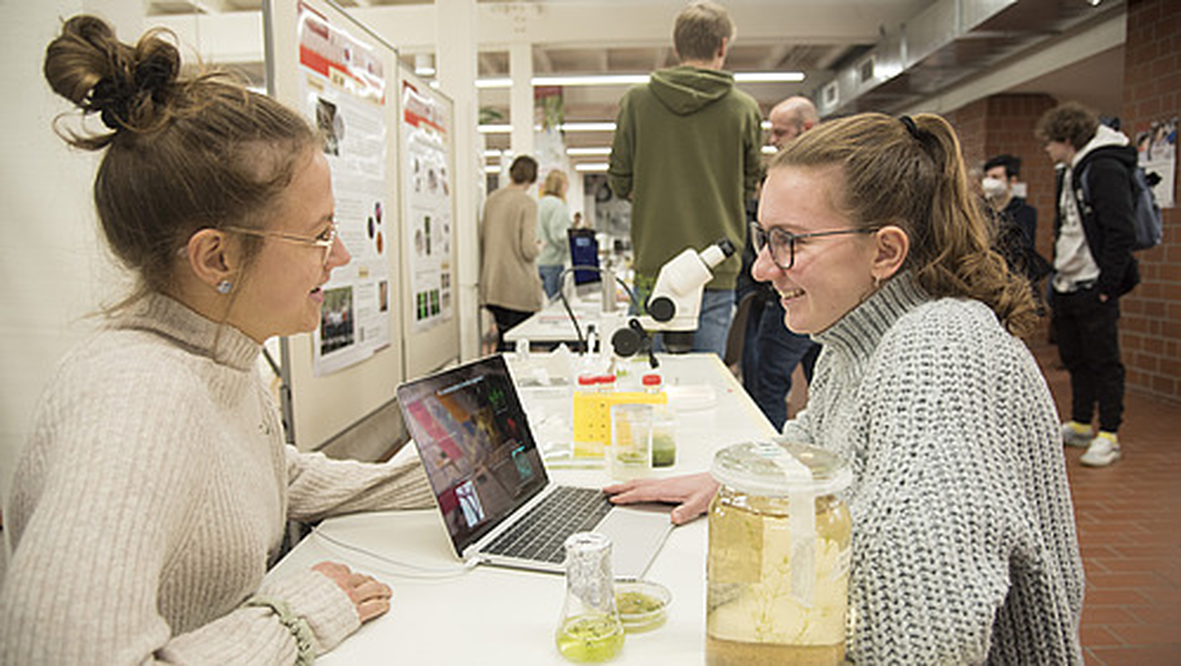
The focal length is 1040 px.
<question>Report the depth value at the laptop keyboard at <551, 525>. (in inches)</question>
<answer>Roughly 48.6 inches.</answer>
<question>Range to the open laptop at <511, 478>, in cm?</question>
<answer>Roughly 128.5 centimeters.</answer>
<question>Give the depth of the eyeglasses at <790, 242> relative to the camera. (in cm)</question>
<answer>Roughly 113.0 centimeters.</answer>
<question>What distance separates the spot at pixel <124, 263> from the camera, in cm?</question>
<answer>Roughly 98.5 centimeters.</answer>
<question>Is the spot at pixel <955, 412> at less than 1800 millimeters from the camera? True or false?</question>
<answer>True.</answer>
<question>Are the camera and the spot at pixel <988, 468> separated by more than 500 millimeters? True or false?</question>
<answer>True.</answer>
